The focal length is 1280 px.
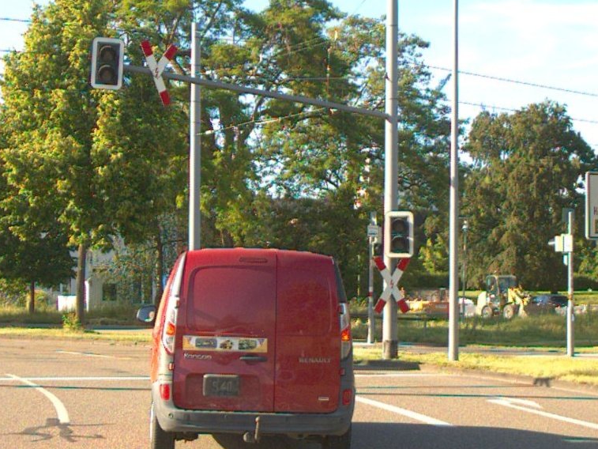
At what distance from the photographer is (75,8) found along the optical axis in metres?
41.0

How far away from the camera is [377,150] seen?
5957 cm

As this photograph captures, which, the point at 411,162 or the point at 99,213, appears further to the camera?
the point at 411,162

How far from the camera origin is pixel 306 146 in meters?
58.2

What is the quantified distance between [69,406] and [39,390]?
2.64m

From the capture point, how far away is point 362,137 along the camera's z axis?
55.5m

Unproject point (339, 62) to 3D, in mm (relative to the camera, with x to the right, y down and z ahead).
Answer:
(1637, -6320, 52529)

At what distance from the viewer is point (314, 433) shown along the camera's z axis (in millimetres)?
10158

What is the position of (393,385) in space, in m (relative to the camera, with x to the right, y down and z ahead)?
(1.52, 2.47, 20.51)

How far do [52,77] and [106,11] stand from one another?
8771mm

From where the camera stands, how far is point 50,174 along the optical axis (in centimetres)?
3929

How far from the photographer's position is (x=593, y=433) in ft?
45.7

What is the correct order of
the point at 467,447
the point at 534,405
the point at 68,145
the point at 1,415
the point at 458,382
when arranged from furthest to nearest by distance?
the point at 68,145 > the point at 458,382 > the point at 534,405 > the point at 1,415 > the point at 467,447

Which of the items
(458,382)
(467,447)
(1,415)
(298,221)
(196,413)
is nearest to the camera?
(196,413)

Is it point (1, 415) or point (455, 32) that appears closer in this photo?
point (1, 415)

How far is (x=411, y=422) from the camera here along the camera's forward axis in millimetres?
14493

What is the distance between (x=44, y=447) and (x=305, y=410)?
274 cm

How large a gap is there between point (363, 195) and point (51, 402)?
38626mm

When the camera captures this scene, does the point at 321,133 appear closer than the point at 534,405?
No

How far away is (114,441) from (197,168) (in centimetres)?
3211

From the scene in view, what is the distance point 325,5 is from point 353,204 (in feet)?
41.2

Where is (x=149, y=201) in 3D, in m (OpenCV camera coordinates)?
(-4.84, -0.71, 41.19)

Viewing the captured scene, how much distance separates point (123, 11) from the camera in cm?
4565
